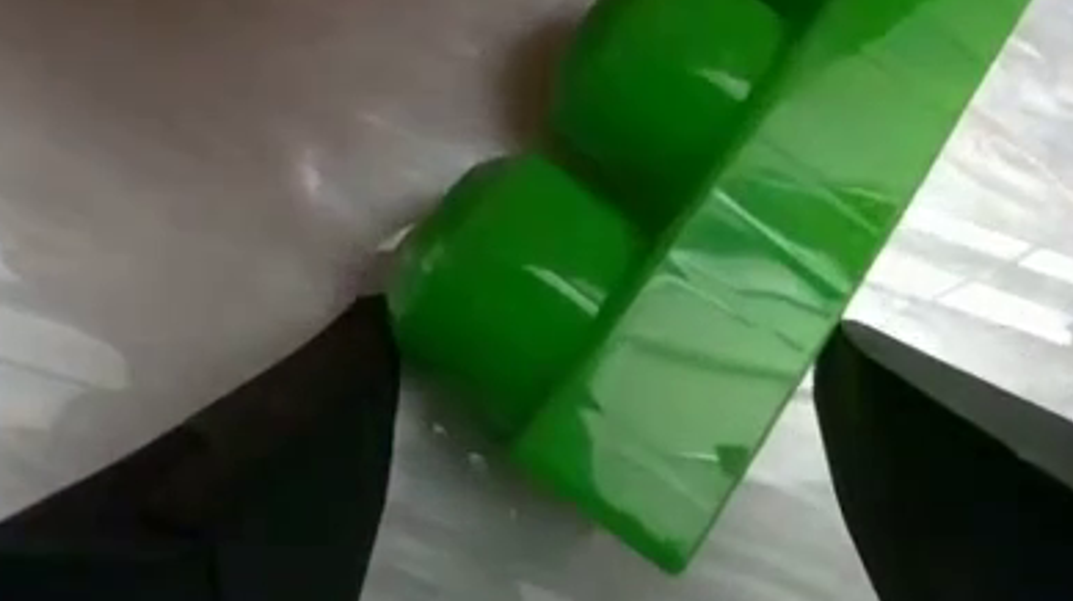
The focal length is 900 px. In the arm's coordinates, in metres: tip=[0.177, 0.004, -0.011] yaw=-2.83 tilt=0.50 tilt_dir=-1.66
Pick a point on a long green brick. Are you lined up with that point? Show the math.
Long green brick: at (779, 122)
Going straight down, the gripper lands at: (621, 358)
Offset right in the image ≈ 0.011 m
Offset up in the image ≈ 0.026 m
Image right, in the arm's axes = (cos(yaw), sin(yaw)) = (cos(-2.83), sin(-2.83)) = (-0.952, -0.307)
Image up, in the arm's axes = (-sin(yaw), cos(yaw)) = (0.307, -0.952)
Move = offset right * image right + offset up * image up = 0.011 * (-0.952, -0.307) + 0.026 * (0.307, -0.952) = (-0.002, -0.028) m
Goal = tip + move = (0.177, 0.004) + (-0.002, -0.028) = (0.175, -0.024) m
Distance to move = sqrt((-0.002)^2 + (-0.028)^2) = 0.028 m
Lined up (within 0.02 m)? 0.028 >= 0.02, so no
